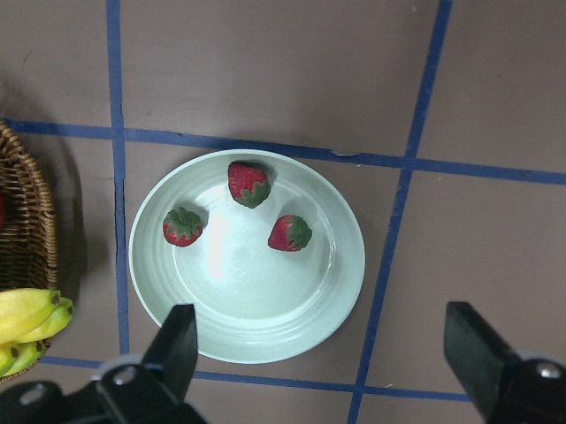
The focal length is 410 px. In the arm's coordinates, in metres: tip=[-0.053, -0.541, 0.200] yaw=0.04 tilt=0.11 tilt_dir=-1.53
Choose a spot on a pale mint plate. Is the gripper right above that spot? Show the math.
Pale mint plate: pixel (268, 304)
Spot straight below the gripper: (309, 187)
Gap right in the picture ≈ -0.038 m
Gap up in the picture ≈ -0.113 m
Picture right, in the arm's axes = (cos(yaw), sin(yaw)) = (cos(0.04), sin(0.04)) = (0.999, 0.040)
Picture up, in the arm's axes = (-sin(yaw), cos(yaw)) = (-0.040, 0.999)
Move = gap right × picture right + gap up × picture up = -0.038 × (0.999, 0.040) + (-0.113) × (-0.040, 0.999) = (-0.033, -0.114) m
Target = tip + move = (-0.053, -0.541) + (-0.033, -0.114) = (-0.086, -0.655) m
Distance to move = √((-0.033)² + (-0.114)²) = 0.119 m
Lined up (within 0.02 m)? 0.119 ≥ 0.02, so no
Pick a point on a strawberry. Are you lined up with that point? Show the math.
Strawberry: pixel (289, 236)
Spot straight below the gripper: (309, 187)
Gap right in the picture ≈ -0.015 m
Gap up in the picture ≈ -0.034 m
Picture right, in the arm's axes = (cos(yaw), sin(yaw)) = (cos(0.04), sin(0.04)) = (0.999, 0.040)
Picture up, in the arm's axes = (-sin(yaw), cos(yaw)) = (-0.040, 0.999)
Move = gap right × picture right + gap up × picture up = -0.015 × (0.999, 0.040) + (-0.034) × (-0.040, 0.999) = (-0.014, -0.035) m
Target = tip + move = (-0.053, -0.541) + (-0.014, -0.035) = (-0.067, -0.576) m
Distance to move = √((-0.014)² + (-0.035)²) = 0.038 m
Lined up (within 0.02 m)? 0.038 ≥ 0.02, so no
